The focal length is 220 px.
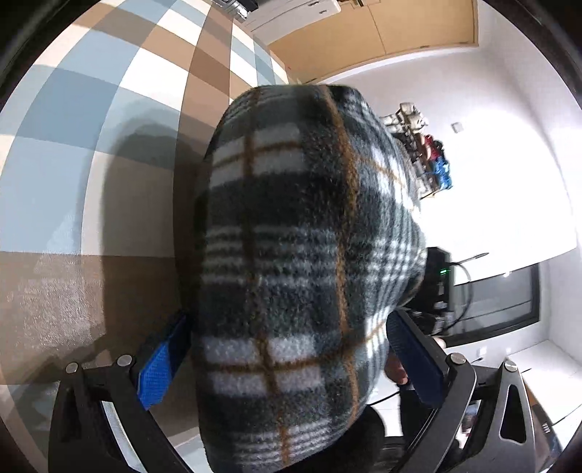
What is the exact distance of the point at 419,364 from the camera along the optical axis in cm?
7.0

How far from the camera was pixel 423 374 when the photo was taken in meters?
0.066

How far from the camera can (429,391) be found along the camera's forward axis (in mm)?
59

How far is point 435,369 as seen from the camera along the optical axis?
0.191ft

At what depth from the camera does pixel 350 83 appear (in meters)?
1.578

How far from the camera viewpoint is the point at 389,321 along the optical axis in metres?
0.102

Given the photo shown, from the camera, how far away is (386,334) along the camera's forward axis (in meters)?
0.102
